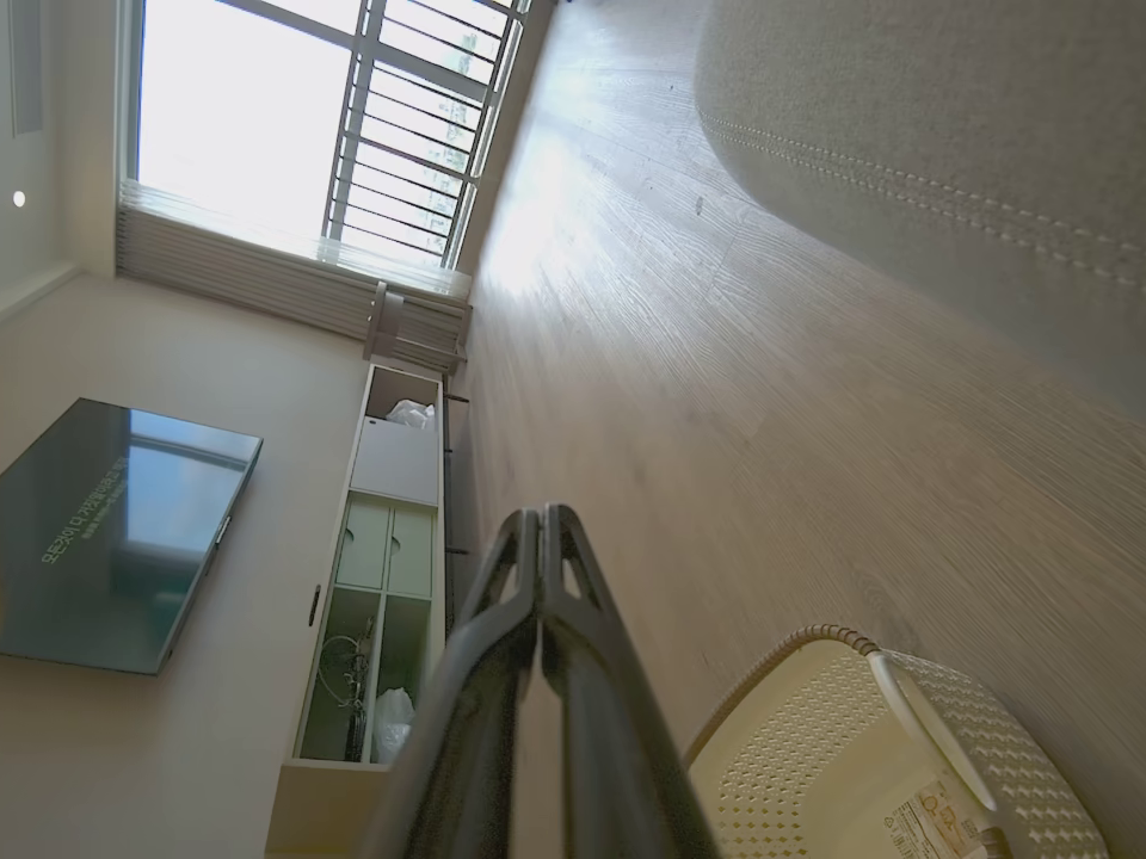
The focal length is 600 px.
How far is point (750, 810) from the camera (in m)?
0.54
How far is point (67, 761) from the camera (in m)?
1.41
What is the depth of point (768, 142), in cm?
31.5
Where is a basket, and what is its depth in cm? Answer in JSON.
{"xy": [864, 759], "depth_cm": 51.6}
